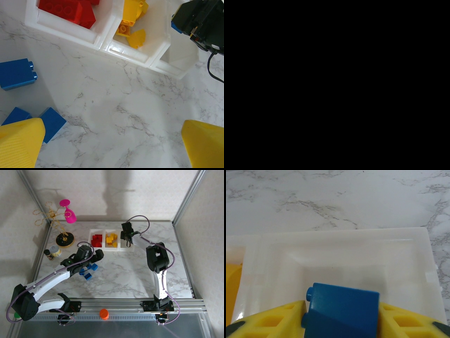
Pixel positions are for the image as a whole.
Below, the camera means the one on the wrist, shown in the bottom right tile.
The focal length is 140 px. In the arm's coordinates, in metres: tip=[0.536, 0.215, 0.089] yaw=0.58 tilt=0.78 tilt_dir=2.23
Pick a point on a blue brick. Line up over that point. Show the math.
Blue brick: at (343, 306)
Spot straight below the gripper: (338, 308)
Error right in the image ~ 0.004 m
Error up in the image ~ 0.001 m
Image right, in the arm's axes = (cos(yaw), sin(yaw)) = (cos(0.58), sin(0.58)) = (0.836, 0.548)
Image up, in the arm's axes = (-sin(yaw), cos(yaw)) = (-0.548, 0.836)
Move = error right * image right + error up * image up = 0.004 * (0.836, 0.548) + 0.001 * (-0.548, 0.836) = (0.003, 0.003) m
New position = tip + move = (0.536, 0.215) + (0.003, 0.003) = (0.539, 0.218) m
Distance to move = sqrt(0.003**2 + 0.003**2) = 0.004 m
Lined up before the move (within 0.02 m)? 0.004 < 0.02, so yes
